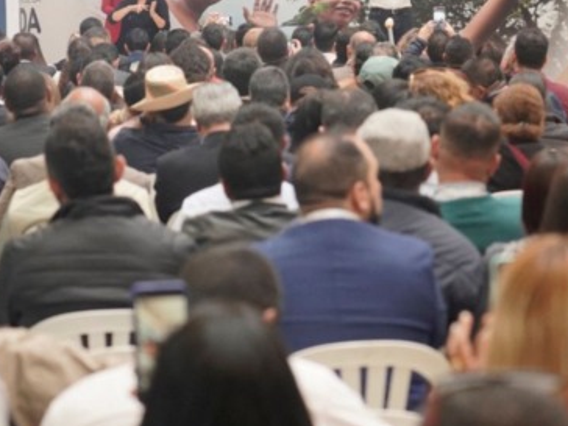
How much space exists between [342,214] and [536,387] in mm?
2833

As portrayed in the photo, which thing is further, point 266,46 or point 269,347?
point 266,46

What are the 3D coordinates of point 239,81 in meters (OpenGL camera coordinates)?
(-0.22, 0.65, -9.56)

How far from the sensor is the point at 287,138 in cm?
749

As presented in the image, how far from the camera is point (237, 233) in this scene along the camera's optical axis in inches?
215

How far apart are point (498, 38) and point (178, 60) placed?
33.9 ft

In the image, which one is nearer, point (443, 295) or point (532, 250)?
point (532, 250)

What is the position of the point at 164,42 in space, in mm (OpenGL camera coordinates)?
(-785, 1119, -12678)

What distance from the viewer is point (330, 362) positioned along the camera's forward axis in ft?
13.9

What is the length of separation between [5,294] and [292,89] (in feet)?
14.3

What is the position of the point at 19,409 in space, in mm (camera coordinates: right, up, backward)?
(-518, -385, -3783)

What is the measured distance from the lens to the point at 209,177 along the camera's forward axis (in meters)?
6.95

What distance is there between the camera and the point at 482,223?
19.4ft

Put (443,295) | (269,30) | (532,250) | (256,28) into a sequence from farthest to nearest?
1. (256,28)
2. (269,30)
3. (443,295)
4. (532,250)

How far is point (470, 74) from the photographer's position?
9.30m

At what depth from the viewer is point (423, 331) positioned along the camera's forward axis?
190 inches

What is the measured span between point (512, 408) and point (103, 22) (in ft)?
54.6

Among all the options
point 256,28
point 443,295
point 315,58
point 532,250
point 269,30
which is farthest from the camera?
point 256,28

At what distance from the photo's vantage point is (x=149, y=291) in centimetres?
278

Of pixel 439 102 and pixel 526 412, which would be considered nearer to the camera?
pixel 526 412

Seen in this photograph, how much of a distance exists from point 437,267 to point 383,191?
0.48m

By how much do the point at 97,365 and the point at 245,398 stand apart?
154 cm

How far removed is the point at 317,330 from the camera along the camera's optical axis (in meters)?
4.69
